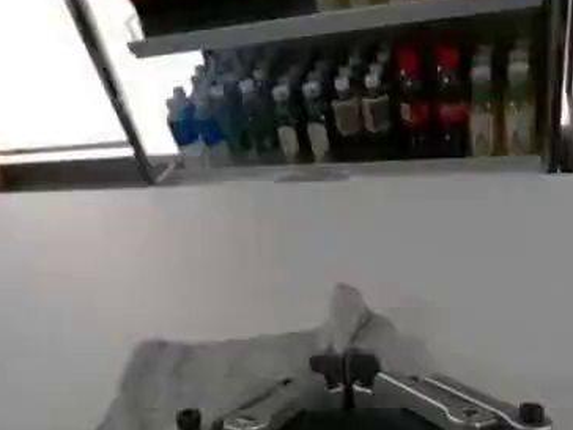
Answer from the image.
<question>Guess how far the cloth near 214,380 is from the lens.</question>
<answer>around 0.232 meters</answer>
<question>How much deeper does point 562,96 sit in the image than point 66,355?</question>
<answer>around 0.610 meters</answer>
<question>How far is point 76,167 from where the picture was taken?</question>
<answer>around 2.507 meters</answer>
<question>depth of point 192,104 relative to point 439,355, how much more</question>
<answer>around 1.094 meters</answer>
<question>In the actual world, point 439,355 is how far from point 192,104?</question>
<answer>around 1.179 meters</answer>
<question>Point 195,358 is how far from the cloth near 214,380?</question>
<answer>around 0.024 meters</answer>
